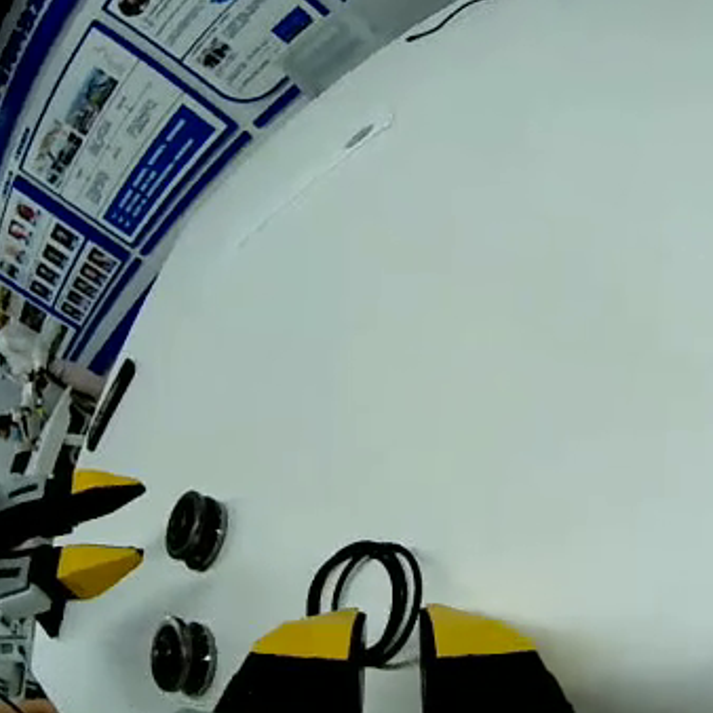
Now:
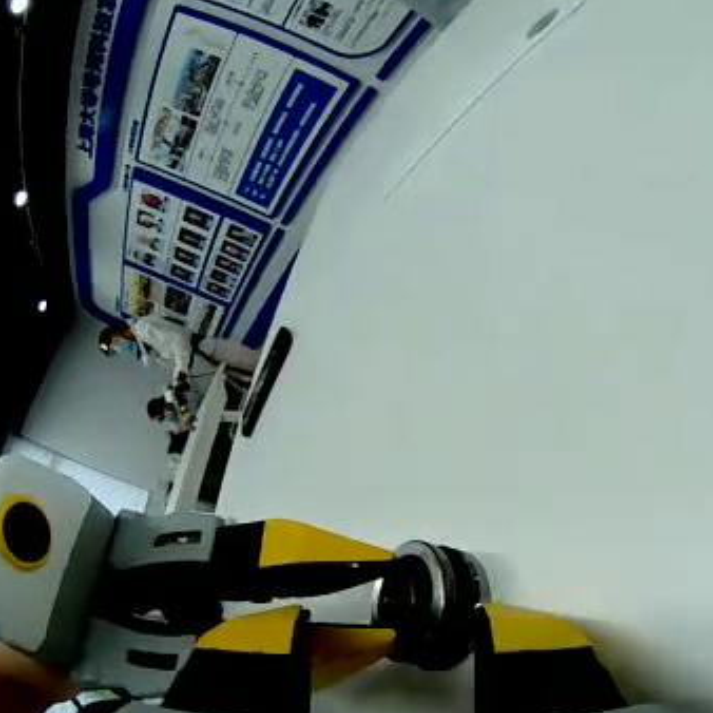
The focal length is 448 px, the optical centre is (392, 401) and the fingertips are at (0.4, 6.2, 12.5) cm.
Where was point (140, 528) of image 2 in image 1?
out of view
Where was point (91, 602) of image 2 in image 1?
out of view
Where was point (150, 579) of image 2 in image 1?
[7, 521]
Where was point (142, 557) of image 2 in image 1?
[0, 506]
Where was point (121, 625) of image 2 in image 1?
out of view
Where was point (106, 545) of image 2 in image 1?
out of view
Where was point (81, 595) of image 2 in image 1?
out of view
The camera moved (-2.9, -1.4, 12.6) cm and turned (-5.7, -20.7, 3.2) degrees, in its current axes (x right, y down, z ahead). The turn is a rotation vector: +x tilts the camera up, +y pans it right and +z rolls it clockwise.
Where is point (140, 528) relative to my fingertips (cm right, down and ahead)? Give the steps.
In image 1: out of view, so can't triangulate
Depth ≈ 16.7 cm
Right of the camera ≈ -11.0 cm
Down from the camera ≈ 5.5 cm
Offset = (right, down, depth) − fingertips = (-11.0, 5.5, 16.7) − (0.4, 6.2, 12.5) = (-11.4, -0.7, 4.2) cm
Is that point where the fingertips would close? no
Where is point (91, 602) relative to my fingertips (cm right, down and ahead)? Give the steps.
In image 1: out of view, so can't triangulate
Depth ≈ 14.0 cm
Right of the camera ≈ -12.4 cm
Down from the camera ≈ 8.3 cm
Offset = (right, down, depth) − fingertips = (-12.4, 8.3, 14.0) − (0.4, 6.2, 12.5) = (-12.8, 2.1, 1.5) cm
Is that point where the fingertips would close? no
